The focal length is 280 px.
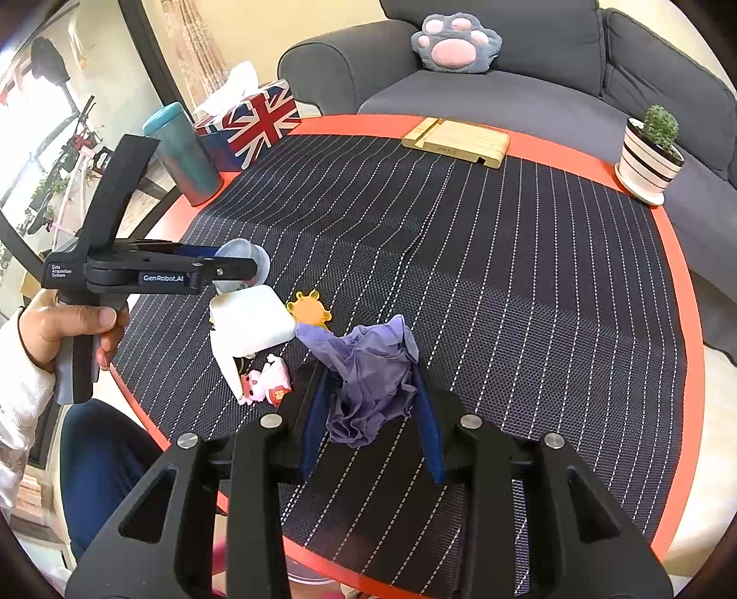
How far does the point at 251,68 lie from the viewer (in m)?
0.337

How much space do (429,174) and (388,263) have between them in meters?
0.138

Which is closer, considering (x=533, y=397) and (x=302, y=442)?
(x=302, y=442)

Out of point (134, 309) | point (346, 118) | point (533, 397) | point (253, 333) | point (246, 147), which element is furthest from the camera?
point (346, 118)

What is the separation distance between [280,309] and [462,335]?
0.438 feet

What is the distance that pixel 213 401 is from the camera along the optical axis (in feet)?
0.621

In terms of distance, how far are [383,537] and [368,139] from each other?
0.434 m

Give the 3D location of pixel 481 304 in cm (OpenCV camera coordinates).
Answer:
(8.2, 0.4, 19.4)

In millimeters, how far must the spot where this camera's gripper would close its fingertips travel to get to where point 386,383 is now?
25

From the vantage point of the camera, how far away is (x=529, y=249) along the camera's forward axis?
0.702 ft

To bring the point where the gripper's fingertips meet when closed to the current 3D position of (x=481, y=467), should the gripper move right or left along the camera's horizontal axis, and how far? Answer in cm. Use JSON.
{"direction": "right", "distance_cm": 2.6}

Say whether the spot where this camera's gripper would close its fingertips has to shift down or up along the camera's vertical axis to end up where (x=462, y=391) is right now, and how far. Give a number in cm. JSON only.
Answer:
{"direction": "down", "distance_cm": 2.3}

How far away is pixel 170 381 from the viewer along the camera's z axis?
20.4 cm

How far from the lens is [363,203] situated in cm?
27.7

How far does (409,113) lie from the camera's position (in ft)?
1.634

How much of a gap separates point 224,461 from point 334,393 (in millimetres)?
57

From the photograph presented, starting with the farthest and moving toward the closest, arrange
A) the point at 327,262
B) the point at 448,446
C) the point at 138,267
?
the point at 327,262 → the point at 138,267 → the point at 448,446

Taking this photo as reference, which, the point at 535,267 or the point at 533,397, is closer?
the point at 533,397

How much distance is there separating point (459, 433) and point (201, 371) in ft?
0.708

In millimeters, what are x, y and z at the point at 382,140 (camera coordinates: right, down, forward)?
(20, -217, 347)

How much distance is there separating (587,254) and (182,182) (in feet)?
1.638

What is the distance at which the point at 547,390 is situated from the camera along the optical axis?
15.4 centimetres

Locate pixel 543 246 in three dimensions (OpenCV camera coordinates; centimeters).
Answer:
(15.5, -4.6, 21.3)

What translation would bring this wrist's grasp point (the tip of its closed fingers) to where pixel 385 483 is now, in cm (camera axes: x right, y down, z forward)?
(1.0, 7.5, 1.6)

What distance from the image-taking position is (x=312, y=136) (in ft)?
1.302

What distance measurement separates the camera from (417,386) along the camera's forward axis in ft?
0.336

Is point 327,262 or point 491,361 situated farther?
point 327,262
